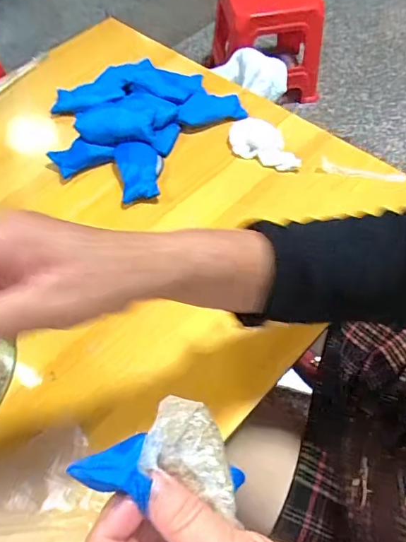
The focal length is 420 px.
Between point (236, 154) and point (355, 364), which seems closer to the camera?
point (355, 364)

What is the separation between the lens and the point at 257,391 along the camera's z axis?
0.377 m

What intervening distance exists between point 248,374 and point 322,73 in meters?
1.339

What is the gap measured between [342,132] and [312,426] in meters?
1.093

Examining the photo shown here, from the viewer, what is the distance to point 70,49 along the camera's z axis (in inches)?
26.89

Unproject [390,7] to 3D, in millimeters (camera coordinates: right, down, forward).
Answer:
(705, -990, 1646)

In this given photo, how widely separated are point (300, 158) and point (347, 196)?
0.234 ft

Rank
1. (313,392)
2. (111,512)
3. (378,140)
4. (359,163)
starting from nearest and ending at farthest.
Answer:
1. (111,512)
2. (313,392)
3. (359,163)
4. (378,140)

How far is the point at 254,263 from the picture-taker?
26.0 cm

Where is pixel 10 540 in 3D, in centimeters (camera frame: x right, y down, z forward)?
(-14.9, 20.9, 31.6)

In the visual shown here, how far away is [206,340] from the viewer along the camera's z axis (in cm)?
39.4

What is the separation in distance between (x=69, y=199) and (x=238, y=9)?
1031 mm

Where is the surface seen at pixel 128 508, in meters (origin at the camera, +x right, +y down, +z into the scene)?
(-0.035, 0.112, 0.194)

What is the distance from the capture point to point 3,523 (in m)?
0.324

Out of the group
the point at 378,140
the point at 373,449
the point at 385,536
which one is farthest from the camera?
the point at 378,140

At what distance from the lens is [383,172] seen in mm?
499

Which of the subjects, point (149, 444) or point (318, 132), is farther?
point (318, 132)

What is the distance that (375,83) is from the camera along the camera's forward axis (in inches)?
56.37

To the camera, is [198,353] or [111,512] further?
[198,353]

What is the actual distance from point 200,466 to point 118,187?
369 millimetres

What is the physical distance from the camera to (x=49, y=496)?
0.331m

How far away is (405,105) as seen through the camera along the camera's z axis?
4.425ft

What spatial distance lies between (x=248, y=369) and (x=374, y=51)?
1.525 m
